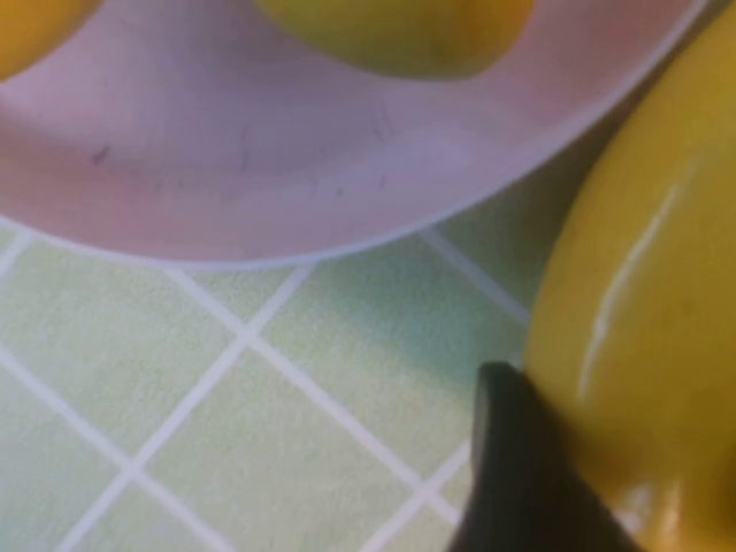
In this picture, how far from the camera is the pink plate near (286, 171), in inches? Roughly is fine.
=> 6in.
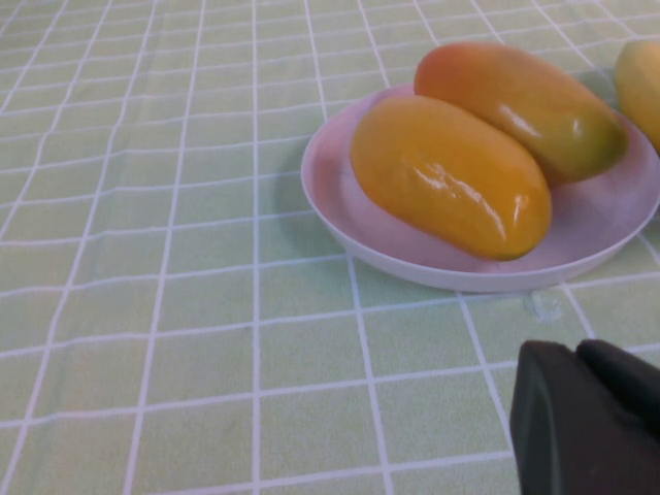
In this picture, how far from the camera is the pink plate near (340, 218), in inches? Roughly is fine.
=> 13in.
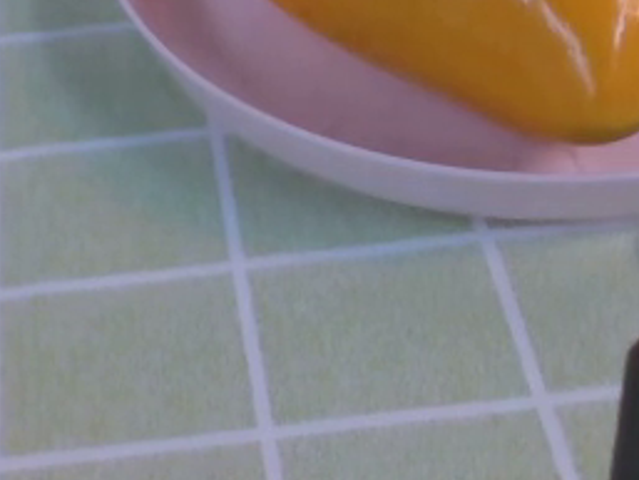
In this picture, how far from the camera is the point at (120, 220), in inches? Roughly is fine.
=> 12in.
